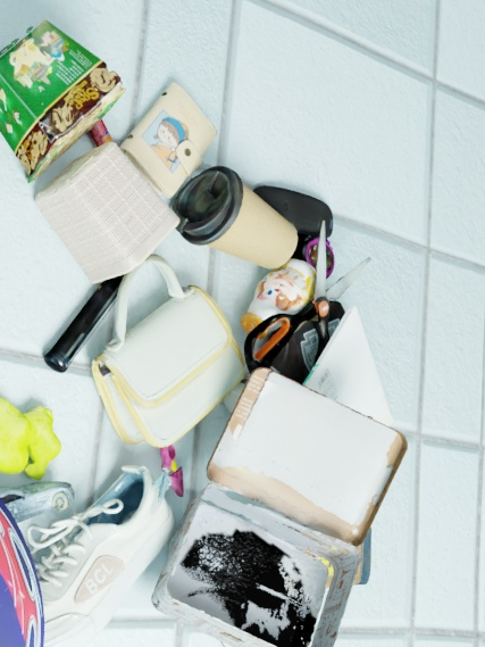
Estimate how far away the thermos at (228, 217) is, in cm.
117.5
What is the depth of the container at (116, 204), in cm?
106.9
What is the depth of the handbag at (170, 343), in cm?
109.8
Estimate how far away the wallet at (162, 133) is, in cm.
117.2
